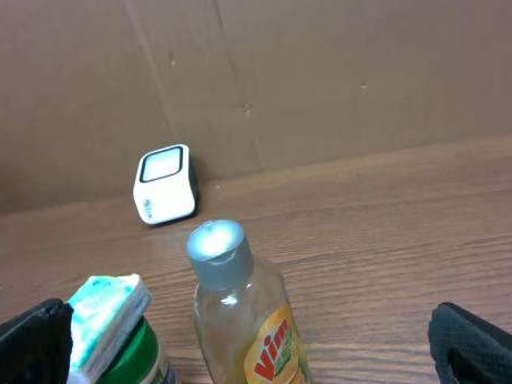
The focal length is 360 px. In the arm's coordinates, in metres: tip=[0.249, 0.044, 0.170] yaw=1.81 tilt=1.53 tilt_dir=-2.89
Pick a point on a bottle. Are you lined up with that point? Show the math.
Bottle: at (245, 326)
Going straight down, the gripper lands: below the image
Error right in the image: about -0.026 m
Error up in the image: about 0.064 m
Image right, in the arm's axes = (cos(yaw), sin(yaw)) = (cos(1.81), sin(1.81)) = (-0.237, 0.972)
Image up, in the arm's axes = (-sin(yaw), cos(yaw)) = (-0.972, -0.237)
Move = error right * image right + error up * image up = -0.026 * (-0.237, 0.972) + 0.064 * (-0.972, -0.237) = (-0.056, -0.040) m
Target = tip + move = (0.249, 0.044) + (-0.056, -0.040) = (0.193, 0.004) m
Length of the move = sqrt((-0.056)^2 + (-0.040)^2) = 0.069 m
Lined up (within 0.02 m)? 0.069 >= 0.02, so no
